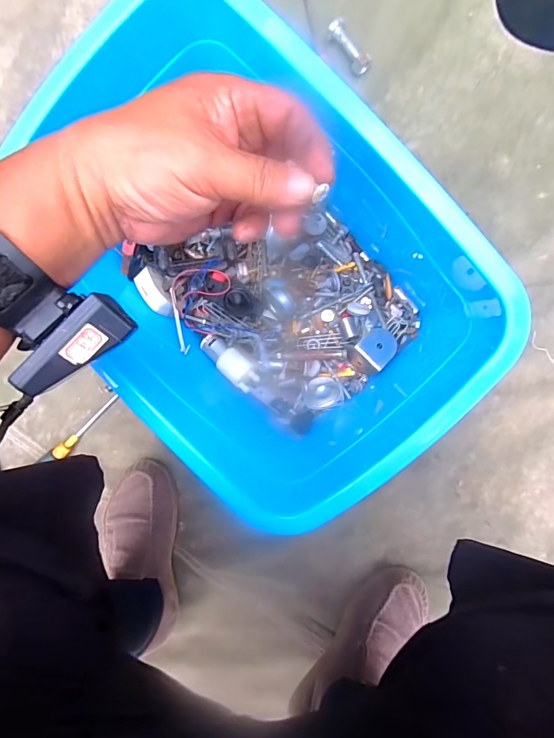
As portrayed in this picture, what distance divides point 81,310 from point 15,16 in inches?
21.96

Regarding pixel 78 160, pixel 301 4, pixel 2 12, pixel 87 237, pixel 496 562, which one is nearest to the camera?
pixel 78 160

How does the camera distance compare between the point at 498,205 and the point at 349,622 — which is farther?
the point at 349,622

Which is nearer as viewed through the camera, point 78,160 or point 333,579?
point 78,160

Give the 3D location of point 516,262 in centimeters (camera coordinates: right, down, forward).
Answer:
(28.0, -12.5, 46.5)

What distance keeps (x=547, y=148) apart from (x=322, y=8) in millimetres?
303

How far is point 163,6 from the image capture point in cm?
28.9

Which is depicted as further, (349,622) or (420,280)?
(349,622)

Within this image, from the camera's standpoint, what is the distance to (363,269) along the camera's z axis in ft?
1.561

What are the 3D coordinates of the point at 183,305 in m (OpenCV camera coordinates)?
(-0.111, -0.075, 0.472)

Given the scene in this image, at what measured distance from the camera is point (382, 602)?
1.686ft

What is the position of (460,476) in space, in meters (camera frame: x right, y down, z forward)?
(0.235, 0.138, 0.508)

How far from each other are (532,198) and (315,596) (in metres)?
0.565

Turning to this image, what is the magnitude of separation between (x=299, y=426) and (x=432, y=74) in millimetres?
440

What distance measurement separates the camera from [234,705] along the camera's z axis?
1.955 feet

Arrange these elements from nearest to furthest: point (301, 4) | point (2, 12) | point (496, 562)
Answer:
point (496, 562), point (301, 4), point (2, 12)

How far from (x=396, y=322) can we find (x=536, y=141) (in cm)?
25.7

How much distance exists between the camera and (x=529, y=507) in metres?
0.500

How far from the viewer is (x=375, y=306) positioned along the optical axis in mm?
482

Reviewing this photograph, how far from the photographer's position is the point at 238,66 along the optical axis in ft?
1.144

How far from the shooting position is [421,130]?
461mm

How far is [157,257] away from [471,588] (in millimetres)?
464

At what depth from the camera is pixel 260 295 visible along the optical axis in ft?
1.643
